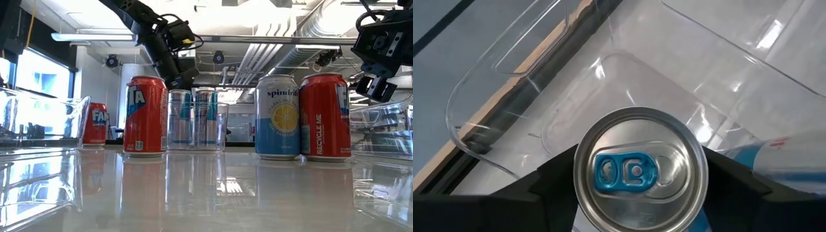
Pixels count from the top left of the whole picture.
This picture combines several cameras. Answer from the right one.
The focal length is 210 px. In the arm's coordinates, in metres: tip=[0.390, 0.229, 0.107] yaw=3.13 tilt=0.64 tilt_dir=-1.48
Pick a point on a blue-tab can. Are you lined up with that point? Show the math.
Blue-tab can: pixel (638, 171)
Spot straight below the gripper: (640, 154)
Error right in the picture ≈ -0.001 m
Error up in the picture ≈ -0.010 m
Picture right, in the arm's axes = (cos(yaw), sin(yaw)) = (cos(3.13), sin(3.13)) = (-1.000, 0.012)
Picture up, in the arm's axes = (-sin(yaw), cos(yaw)) = (-0.012, -1.000)
Move = error right · picture right + error up · picture up = -0.001 · (-1.000, 0.012) + (-0.010) · (-0.012, -1.000) = (0.001, 0.010) m
Goal = tip + move = (0.390, 0.229) + (0.001, 0.010) = (0.391, 0.239) m
Length of the move = √(0.001² + 0.010²) = 0.010 m
Lined up (within 0.02 m)? 0.010 < 0.02, so yes
